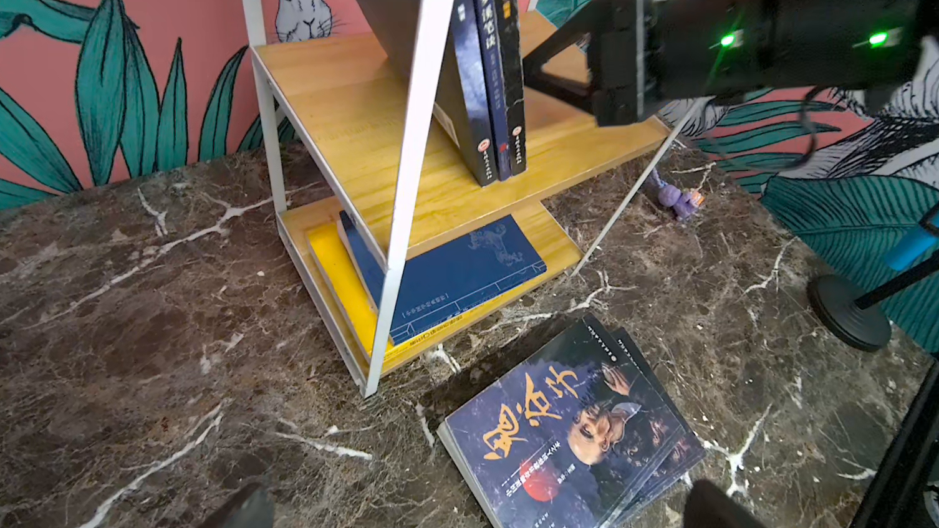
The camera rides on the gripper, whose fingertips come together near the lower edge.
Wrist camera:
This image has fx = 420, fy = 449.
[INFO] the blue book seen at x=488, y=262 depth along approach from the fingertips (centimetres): 33.3
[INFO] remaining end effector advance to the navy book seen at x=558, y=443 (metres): 0.215
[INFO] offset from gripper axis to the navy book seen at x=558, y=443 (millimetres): 77 to the right, then 226 down
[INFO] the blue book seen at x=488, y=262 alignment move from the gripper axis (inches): 0.5 to the right, then 4.3 down
